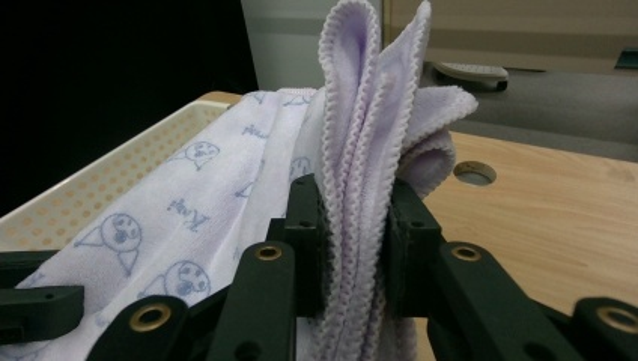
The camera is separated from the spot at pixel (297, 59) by 1.55 m.
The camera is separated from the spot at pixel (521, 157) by 0.42 m.
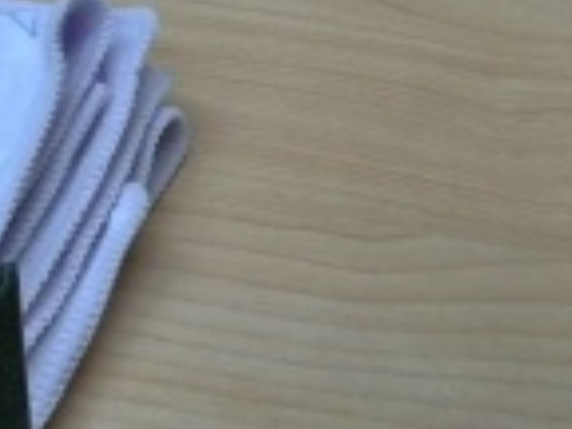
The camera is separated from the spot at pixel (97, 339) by 0.19 m.
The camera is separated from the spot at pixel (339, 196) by 0.22 m.
